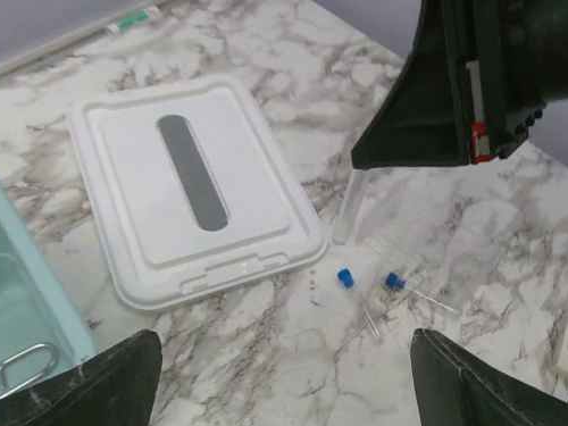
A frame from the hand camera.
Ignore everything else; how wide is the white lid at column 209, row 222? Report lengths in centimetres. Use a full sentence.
The width across the white lid at column 209, row 222 works out to 20.8 cm.
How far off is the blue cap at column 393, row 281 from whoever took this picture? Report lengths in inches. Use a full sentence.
The depth of the blue cap at column 393, row 281 is 20.0 in.
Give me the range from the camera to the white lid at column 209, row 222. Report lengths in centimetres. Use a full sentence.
The white lid at column 209, row 222 lies at roughly 50.0 cm from the camera.
